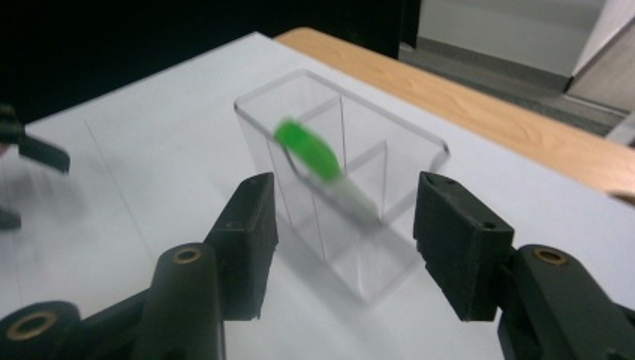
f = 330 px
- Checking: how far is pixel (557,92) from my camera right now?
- 139 centimeters
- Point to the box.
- (352,225)
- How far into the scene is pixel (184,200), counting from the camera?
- 31 centimeters
